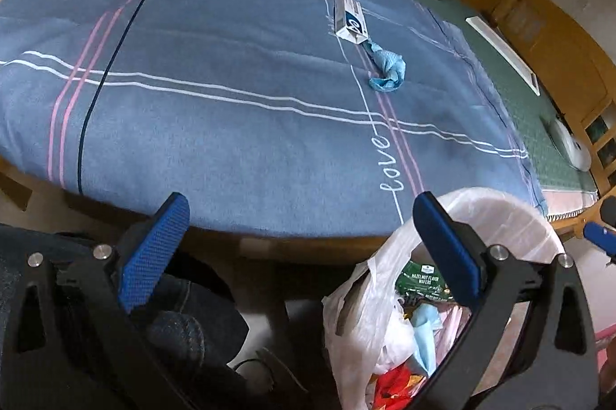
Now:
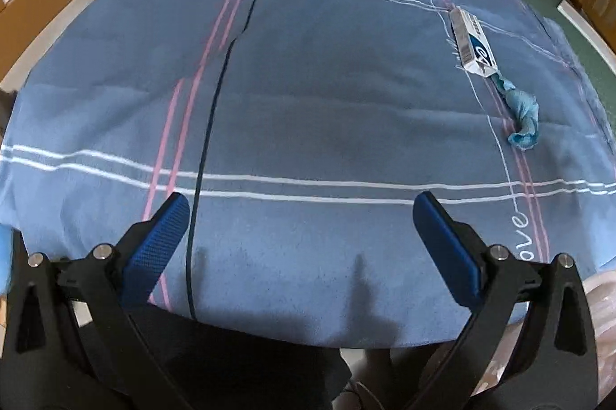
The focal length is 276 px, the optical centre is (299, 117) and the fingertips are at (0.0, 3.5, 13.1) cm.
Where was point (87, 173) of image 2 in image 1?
[26, 66]
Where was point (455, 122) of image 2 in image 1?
[318, 65]
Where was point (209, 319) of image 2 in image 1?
[92, 189]
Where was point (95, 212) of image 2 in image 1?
[24, 96]
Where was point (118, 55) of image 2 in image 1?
out of view
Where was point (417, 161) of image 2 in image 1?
[277, 83]
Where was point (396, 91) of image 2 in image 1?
[267, 38]
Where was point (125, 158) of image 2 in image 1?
[56, 57]
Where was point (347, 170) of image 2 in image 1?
[215, 79]
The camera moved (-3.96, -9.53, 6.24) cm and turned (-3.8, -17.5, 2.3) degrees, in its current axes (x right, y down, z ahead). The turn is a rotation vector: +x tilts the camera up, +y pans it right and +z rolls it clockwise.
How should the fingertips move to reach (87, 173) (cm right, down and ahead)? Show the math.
Match in image 1: (26, 66)
Lens distortion: too large to triangulate
Depth ≈ 16.5 cm
Right of the camera ≈ -16.6 cm
Down from the camera ≈ 4.4 cm
Offset = (right, down, depth) - fingertips = (-16.6, 4.4, 16.5) - (0.0, 3.5, 13.1) = (-16.6, 0.9, 3.4) cm
Between the fingers? no
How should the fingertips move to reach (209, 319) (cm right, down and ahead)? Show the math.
Match in image 1: (92, 189)
Lens distortion: too large to triangulate
Depth ≈ 14.4 cm
Right of the camera ≈ -6.2 cm
Down from the camera ≈ 13.8 cm
Offset = (right, down, depth) - fingertips = (-6.2, 13.8, 14.4) - (0.0, 3.5, 13.1) = (-6.2, 10.3, 1.3) cm
Between the fingers? no
